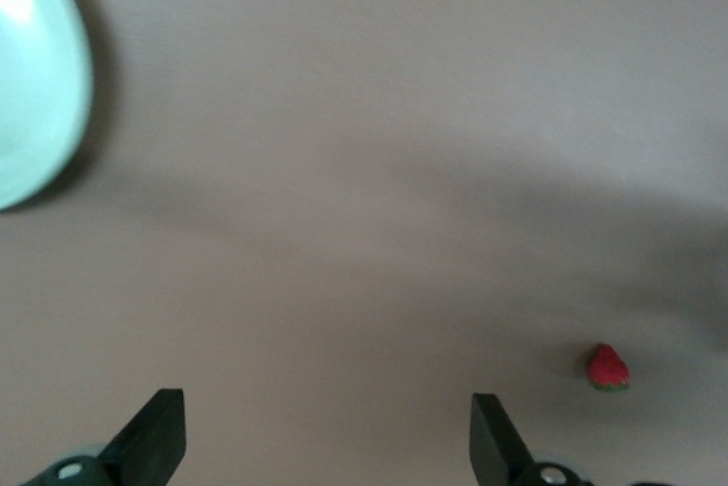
Sideways, where's the mint-green plate at pixel 21,53 compared to the fingertips? Answer in a sentence.
Seen from the wrist camera, the mint-green plate at pixel 21,53 is offset from the fingertips by 201 mm left.
How far are you from the small red strawberry at pixel 608,371? Measure from the fingertips. Answer in a sentence.
Measured from the fingertips, the small red strawberry at pixel 608,371 is 305 mm away.
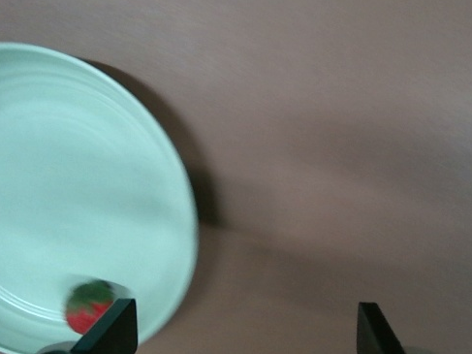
Sideways, where's the pale mint-green plate at pixel 76,196 compared to the fingertips? Answer in a sentence.
Seen from the wrist camera, the pale mint-green plate at pixel 76,196 is offset from the fingertips by 114 mm left.
How far are you from the small red strawberry at pixel 90,299? Measure from the fingertips. Answer in a sentence.
Measured from the fingertips, the small red strawberry at pixel 90,299 is 131 mm away.
